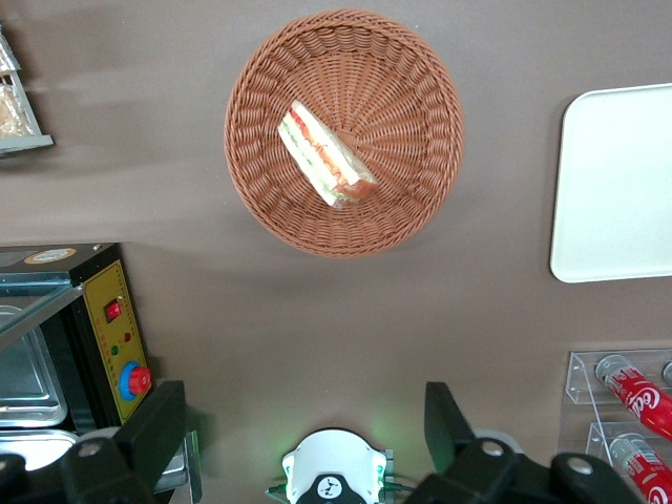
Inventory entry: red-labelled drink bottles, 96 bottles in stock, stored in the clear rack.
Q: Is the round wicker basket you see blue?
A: No, the wicker basket is reddish-brown.
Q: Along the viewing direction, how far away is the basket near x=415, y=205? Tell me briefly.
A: 54 cm from the camera.
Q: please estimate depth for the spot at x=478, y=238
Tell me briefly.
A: 59 cm.
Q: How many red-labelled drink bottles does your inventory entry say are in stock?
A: The entry says there are 96 bottles in stock.
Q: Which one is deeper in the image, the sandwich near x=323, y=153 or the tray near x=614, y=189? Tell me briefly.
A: Looks like the tray.
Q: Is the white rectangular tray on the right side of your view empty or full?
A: The white tray looks empty in the part I can see.
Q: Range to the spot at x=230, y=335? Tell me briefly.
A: Close to 67 cm.
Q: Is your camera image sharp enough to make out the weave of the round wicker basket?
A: Yes, the image is sharp enough that the basket's woven pattern is clear.
